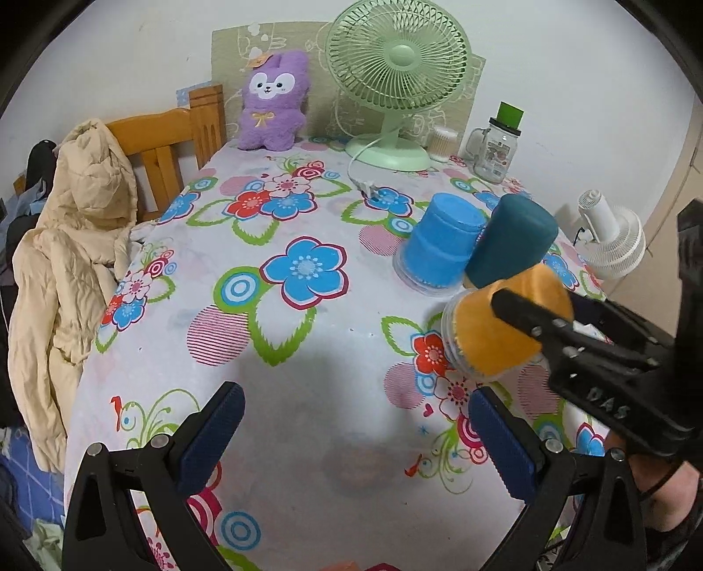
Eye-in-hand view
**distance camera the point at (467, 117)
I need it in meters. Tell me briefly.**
The depth of the point at (467, 117) is 0.494 meters.

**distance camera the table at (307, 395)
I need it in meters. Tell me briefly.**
The depth of the table at (307, 395) is 0.186 meters.

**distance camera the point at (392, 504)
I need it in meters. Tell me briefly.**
The depth of the point at (392, 504) is 0.143 meters.

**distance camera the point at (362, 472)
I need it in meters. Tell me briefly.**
The depth of the point at (362, 472) is 0.156 meters.

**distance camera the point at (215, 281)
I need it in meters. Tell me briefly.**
The depth of the point at (215, 281) is 0.239 meters.

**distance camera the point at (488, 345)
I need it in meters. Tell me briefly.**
The depth of the point at (488, 345) is 0.173 meters.

